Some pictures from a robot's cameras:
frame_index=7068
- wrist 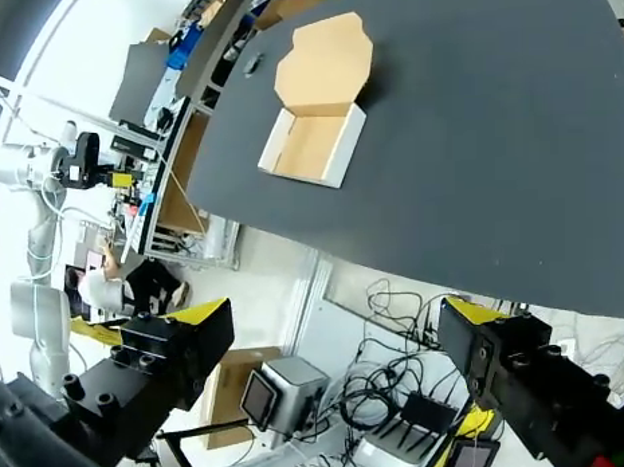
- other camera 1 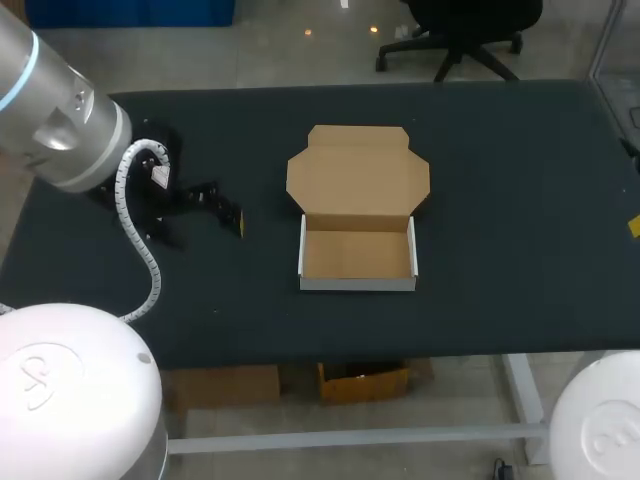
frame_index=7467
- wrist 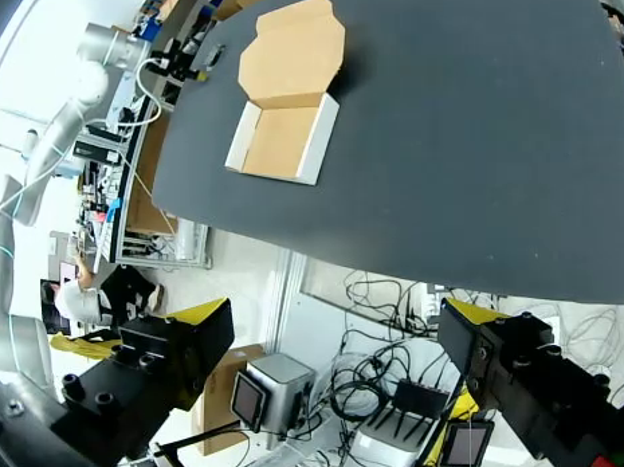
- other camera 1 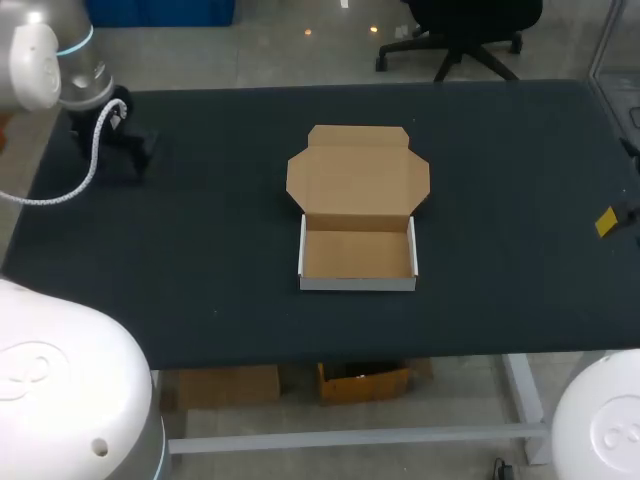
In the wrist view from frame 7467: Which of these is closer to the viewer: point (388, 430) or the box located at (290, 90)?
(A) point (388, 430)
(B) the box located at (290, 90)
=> (B) the box located at (290, 90)
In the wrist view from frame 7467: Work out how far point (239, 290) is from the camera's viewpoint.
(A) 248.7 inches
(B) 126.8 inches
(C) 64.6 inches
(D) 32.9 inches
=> (C) 64.6 inches
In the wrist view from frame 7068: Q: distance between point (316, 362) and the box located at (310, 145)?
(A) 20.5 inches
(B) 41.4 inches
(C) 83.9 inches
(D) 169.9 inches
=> (B) 41.4 inches
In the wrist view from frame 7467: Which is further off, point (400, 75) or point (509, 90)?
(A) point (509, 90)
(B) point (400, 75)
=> (B) point (400, 75)
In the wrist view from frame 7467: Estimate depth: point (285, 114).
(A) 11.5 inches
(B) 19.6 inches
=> (B) 19.6 inches
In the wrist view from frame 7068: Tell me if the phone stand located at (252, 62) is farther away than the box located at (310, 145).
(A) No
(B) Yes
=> (B) Yes
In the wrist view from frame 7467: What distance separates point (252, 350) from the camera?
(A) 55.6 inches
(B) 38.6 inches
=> (A) 55.6 inches
